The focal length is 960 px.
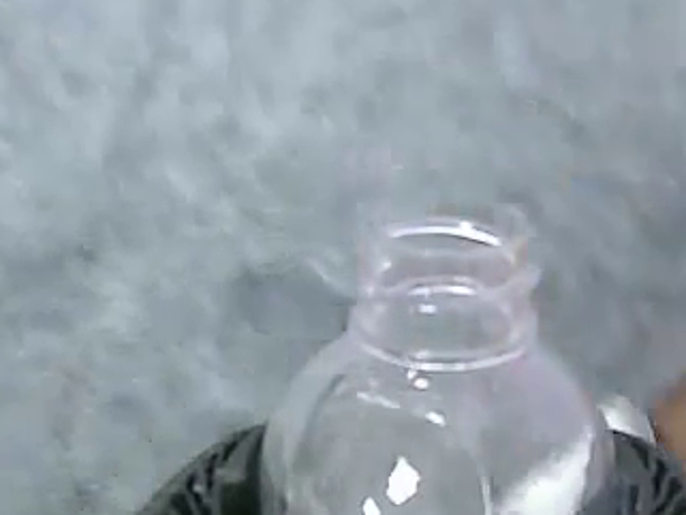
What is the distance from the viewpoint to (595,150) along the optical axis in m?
0.347

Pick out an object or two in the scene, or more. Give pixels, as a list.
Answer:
- bottle (443,325)

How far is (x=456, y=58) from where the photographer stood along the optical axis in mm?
355

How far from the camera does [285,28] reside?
1.122ft

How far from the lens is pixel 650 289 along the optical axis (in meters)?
0.325

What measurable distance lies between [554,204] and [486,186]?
0.088ft

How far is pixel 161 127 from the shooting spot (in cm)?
31.9

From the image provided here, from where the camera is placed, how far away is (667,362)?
312 millimetres

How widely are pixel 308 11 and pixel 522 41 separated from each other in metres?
0.080

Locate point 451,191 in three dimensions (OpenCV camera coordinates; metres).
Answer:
(0.036, -0.022, 0.321)

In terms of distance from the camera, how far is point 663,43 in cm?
37.3

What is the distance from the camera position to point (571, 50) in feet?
1.199

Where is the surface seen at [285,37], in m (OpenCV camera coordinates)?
(-0.019, -0.075, 0.340)
